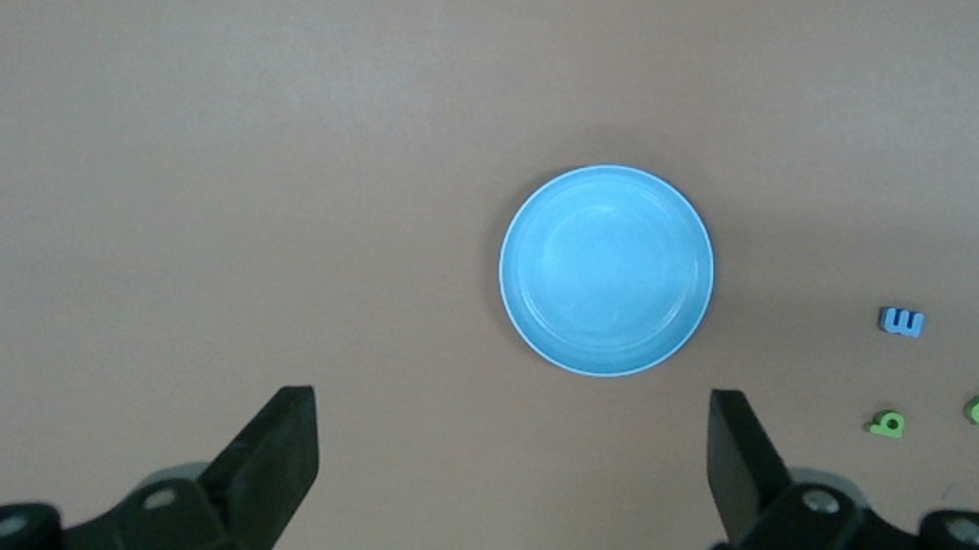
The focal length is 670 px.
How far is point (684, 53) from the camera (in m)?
0.635
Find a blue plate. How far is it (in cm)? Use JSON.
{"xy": [607, 251], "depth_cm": 63.9}
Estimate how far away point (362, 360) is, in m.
0.647
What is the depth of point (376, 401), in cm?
64.9
